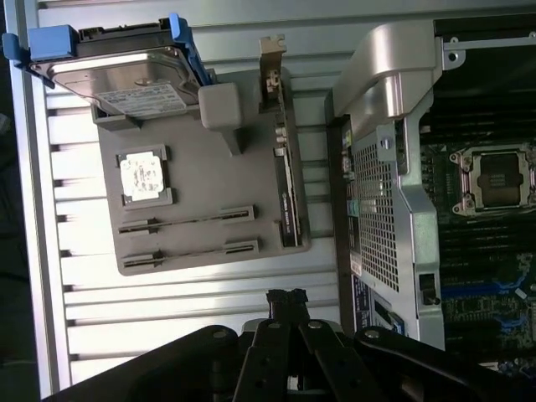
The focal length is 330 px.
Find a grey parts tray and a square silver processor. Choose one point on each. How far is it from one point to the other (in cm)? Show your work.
Grey parts tray: pixel (211, 211), depth ≈ 35.8 cm
Square silver processor: pixel (497, 180), depth ≈ 35.3 cm
Difference across the image ≈ 31.2 cm
Depth difference = 35.8 - 35.3 = 0.5 cm
Total distance = sqrt(difference across the image^2 + depth difference^2) = sqrt(31.2^2 + 0.5^2) = 31.2 cm
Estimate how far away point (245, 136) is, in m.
0.358
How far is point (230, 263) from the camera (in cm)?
37.1
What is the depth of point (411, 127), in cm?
21.7
